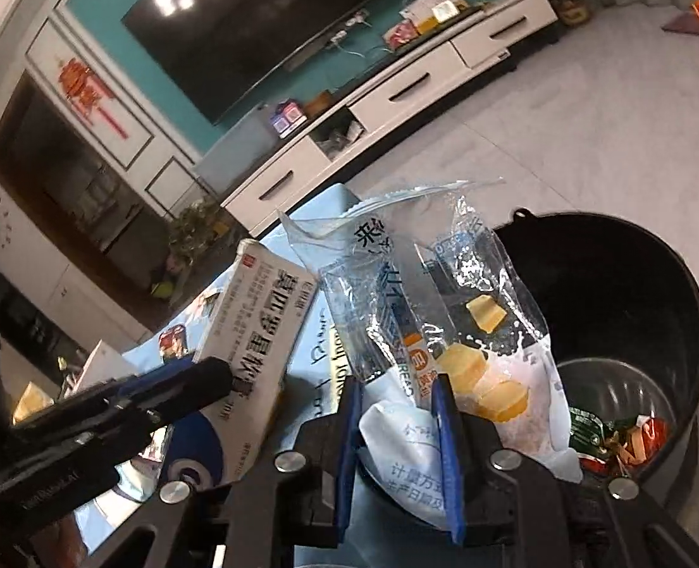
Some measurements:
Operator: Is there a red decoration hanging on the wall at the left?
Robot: Yes, a red decoration is hanging on the wall at the left.
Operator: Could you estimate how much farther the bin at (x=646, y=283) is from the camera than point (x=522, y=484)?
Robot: 13.7 centimeters
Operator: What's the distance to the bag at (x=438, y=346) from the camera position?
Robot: 11.4 centimeters
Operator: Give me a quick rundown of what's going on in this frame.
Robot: A black gripper with blue-lined fingers is holding a clear plastic wrapper with yellowish pieces in it, next to a black bucket-like bin. A white medicine-style box stands on a light blue surface to the left. Behind them is a living room with a TV on a teal wall and a long white cabinet on a pale tiled floor.
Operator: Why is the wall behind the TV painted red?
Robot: It's not red, it's teal.
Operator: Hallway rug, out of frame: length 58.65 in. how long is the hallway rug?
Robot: The hallway rug is 58.65 in long.
